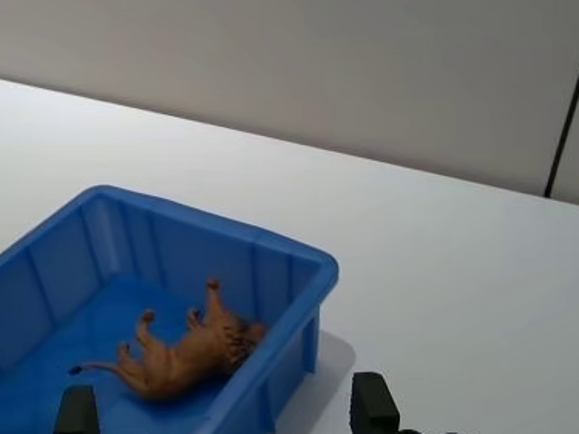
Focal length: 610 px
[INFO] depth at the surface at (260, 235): 34.7 cm
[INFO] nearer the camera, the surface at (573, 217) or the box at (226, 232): The box at (226, 232)
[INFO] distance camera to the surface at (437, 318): 39.3 cm
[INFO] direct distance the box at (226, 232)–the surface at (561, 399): 20.3 cm
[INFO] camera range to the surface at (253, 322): 34.5 cm
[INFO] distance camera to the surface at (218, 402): 25.6 cm
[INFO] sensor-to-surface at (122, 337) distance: 37.4 cm
